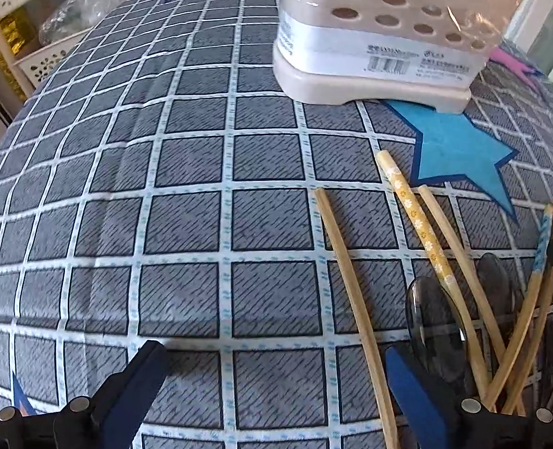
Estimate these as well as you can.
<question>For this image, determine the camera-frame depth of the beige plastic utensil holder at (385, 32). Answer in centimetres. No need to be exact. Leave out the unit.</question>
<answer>13</answer>
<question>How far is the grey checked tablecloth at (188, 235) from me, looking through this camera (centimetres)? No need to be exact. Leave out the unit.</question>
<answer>13</answer>
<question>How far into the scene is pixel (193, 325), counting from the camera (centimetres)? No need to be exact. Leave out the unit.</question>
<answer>11</answer>
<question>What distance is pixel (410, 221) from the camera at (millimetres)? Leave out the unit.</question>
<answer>142</answer>
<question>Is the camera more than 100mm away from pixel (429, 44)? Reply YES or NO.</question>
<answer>YES</answer>
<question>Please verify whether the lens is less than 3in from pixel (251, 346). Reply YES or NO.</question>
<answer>NO</answer>
